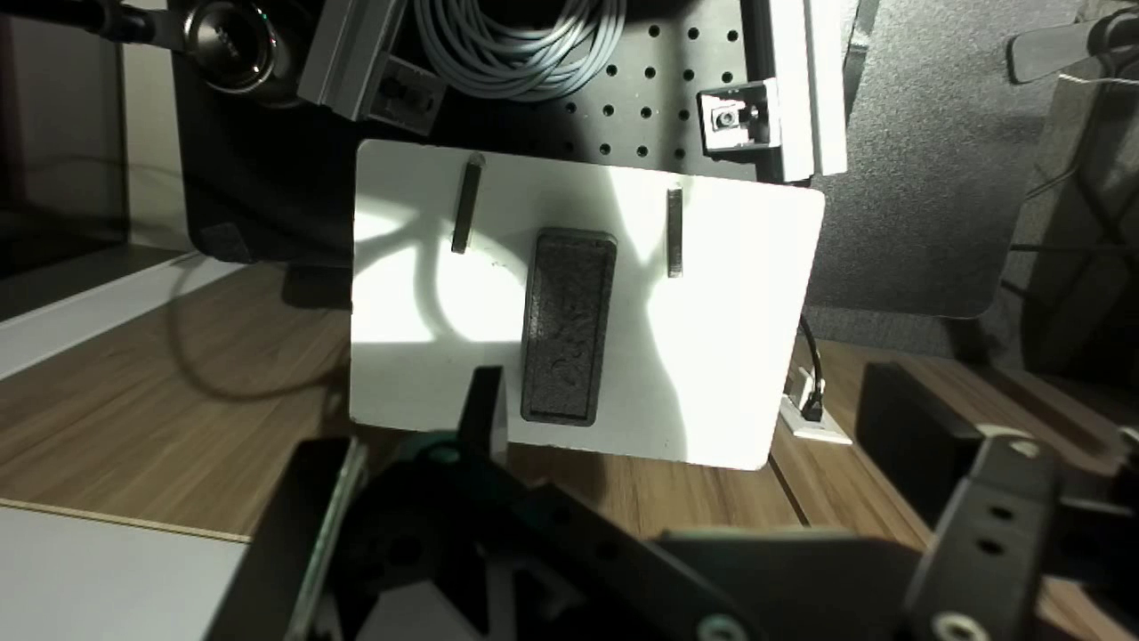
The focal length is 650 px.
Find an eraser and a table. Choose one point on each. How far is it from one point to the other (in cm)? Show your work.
Eraser: at (569, 329), depth ≈ 43.1 cm
Table: at (729, 355), depth ≈ 44.2 cm
Gap across the image ≈ 10.9 cm
Depth gap = 44.2 - 43.1 = 1.1 cm
Straight-line distance = √(gap across the image² + depth gap²) = √(10.9² + 1.1²) = 11.0 cm
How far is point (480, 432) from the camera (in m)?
0.125
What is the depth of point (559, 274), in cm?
42.5
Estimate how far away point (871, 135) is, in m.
0.465
